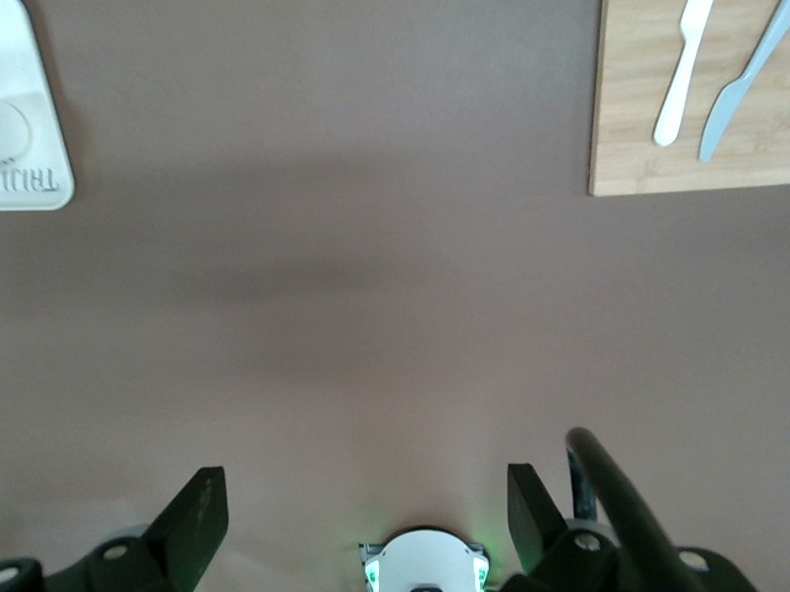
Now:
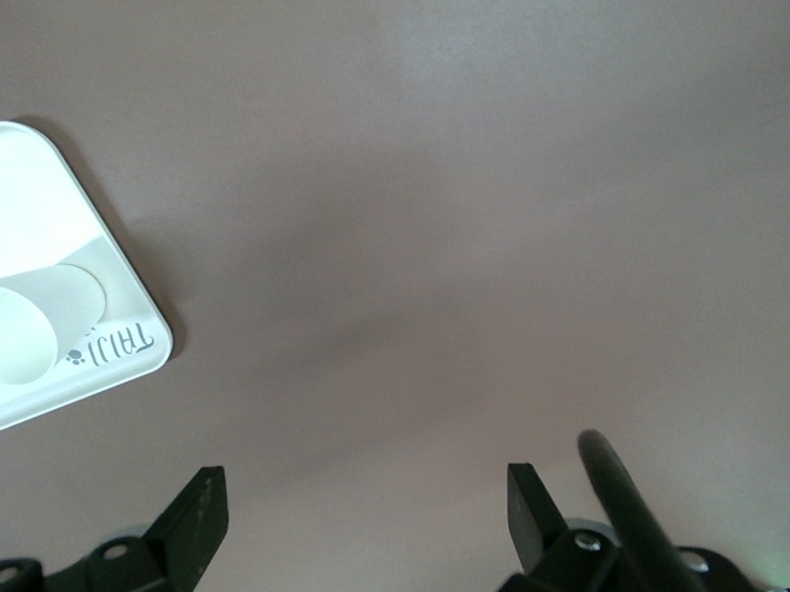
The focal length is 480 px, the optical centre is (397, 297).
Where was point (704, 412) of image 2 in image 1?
[453, 388]
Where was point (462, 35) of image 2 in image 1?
[348, 52]
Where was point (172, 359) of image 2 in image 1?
[68, 206]
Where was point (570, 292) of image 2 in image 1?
[378, 264]
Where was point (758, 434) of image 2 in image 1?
[488, 418]
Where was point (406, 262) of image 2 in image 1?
[267, 198]
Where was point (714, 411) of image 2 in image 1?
[461, 390]
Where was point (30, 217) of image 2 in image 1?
out of view
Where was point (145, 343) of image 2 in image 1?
[50, 186]
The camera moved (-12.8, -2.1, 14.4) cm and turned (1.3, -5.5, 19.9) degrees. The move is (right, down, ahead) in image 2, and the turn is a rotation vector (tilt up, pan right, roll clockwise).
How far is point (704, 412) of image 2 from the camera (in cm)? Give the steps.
In image 1: (453, 388)
Lens distortion: small
Corrected for the turn = (453, 388) rotated by (-1.3, 5.5, -19.9) degrees = (530, 368)
Shift in x = 530 - 704 = -174 px
Pixels from centre = 530 - 397 = 133 px
Depth = (focal length · move right - pixels from centre · move ahead) / shift = (480 · (-12.8) - 133 · 14.4) / (-174) = (-6144 - 1915.2) / (-174) = -8059.2 / (-174) = 46.3 cm
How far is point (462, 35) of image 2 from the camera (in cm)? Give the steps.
In image 1: (348, 52)
Lens distortion: small
Corrected for the turn = (348, 52) rotated by (-1.3, 5.5, -19.9) degrees = (317, 91)
Shift in x = 317 - 462 = -145 px
Pixels from centre = 317 - 397 = -80 px
Depth = (focal length · move right - pixels from centre · move ahead) / shift = (480 · (-12.8) - (-80) · 14.4) / (-145) = (-6144 - (-1152)) / (-145) = -4992 / (-145) = 34.4 cm
